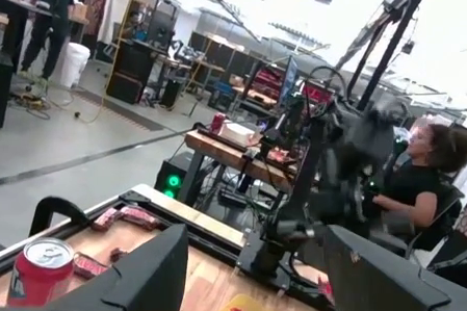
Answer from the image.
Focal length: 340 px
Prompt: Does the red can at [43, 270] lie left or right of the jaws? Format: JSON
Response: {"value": "left"}

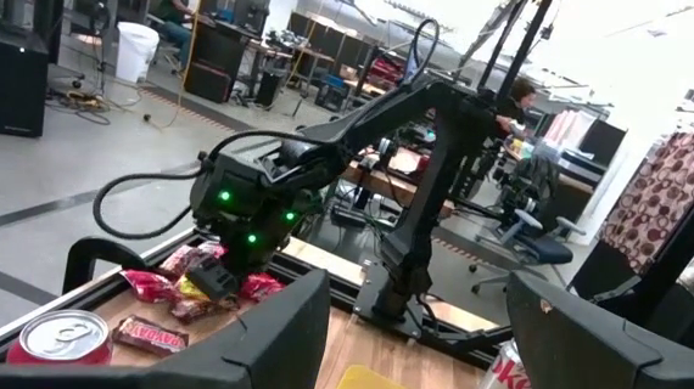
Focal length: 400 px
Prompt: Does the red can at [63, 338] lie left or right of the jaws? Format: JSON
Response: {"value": "left"}

